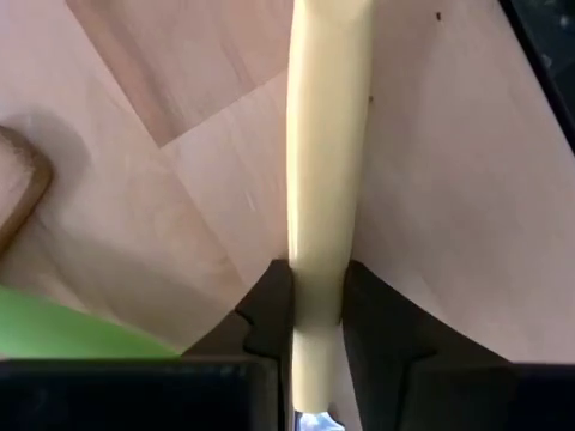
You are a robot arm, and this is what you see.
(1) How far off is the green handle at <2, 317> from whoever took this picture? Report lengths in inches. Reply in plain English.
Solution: The green handle at <2, 317> lies at roughly 3.7 inches from the camera.
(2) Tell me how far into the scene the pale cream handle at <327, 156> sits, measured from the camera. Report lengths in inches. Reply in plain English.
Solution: From the lens, the pale cream handle at <327, 156> is about 3.5 inches away.
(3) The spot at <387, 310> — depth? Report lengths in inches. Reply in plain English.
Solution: The estimated depth of the spot at <387, 310> from the camera is 3.0 inches.
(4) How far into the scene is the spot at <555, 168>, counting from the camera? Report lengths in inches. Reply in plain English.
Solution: The distance from the camera to the spot at <555, 168> is 4.2 inches.
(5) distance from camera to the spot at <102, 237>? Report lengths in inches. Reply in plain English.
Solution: The spot at <102, 237> has a depth from the camera of 4.4 inches.
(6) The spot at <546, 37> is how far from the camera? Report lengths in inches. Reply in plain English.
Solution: The spot at <546, 37> appears at a camera distance of 3.9 inches.
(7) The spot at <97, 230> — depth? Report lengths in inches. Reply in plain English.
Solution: The camera is separated from the spot at <97, 230> by 4.4 inches.
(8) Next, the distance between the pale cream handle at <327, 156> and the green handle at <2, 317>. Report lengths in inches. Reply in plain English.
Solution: The pale cream handle at <327, 156> and the green handle at <2, 317> sit about 3.5 inches from each other.
